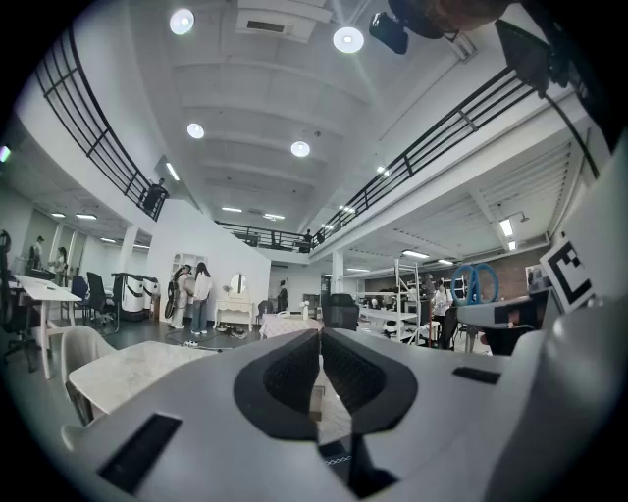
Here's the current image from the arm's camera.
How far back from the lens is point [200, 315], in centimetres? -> 278 cm
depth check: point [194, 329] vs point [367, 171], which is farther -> point [367, 171]
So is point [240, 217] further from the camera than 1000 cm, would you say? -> nope
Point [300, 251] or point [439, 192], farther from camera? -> point [300, 251]
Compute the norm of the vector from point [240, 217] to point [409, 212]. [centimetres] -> 865 cm
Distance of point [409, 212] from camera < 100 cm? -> nope
